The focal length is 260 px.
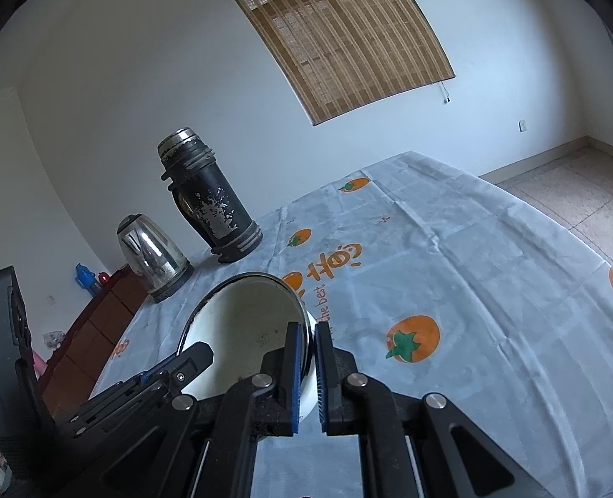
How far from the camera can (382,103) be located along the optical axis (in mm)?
1542

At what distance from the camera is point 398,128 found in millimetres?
1618

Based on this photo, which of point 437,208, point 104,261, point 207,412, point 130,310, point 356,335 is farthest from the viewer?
point 104,261

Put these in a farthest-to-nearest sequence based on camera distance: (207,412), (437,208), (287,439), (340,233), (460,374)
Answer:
1. (340,233)
2. (437,208)
3. (287,439)
4. (460,374)
5. (207,412)

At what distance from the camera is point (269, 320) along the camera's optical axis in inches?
6.16

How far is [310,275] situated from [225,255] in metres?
0.291

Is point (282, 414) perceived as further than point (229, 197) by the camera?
No

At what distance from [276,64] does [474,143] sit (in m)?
1.600

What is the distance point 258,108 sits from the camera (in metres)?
1.577

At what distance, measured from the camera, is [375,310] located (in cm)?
27.4

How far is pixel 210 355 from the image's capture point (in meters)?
0.153

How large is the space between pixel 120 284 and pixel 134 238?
77.46 inches

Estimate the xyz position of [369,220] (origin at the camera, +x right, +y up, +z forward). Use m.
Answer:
(0.114, 0.052, 0.453)

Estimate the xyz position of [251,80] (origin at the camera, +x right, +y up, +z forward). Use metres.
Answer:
(-0.375, 1.176, 1.475)

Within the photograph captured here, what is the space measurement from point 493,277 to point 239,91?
1844mm

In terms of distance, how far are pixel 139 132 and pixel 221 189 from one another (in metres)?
1.775

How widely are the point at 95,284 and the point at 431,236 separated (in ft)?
9.333

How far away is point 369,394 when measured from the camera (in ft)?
0.224

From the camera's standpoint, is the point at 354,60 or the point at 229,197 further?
the point at 354,60

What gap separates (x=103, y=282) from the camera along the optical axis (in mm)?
1967

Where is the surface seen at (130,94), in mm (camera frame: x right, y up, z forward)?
(-1418, 1288, 1439)

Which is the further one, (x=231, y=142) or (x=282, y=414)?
(x=231, y=142)

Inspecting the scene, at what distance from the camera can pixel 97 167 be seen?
5.620 feet
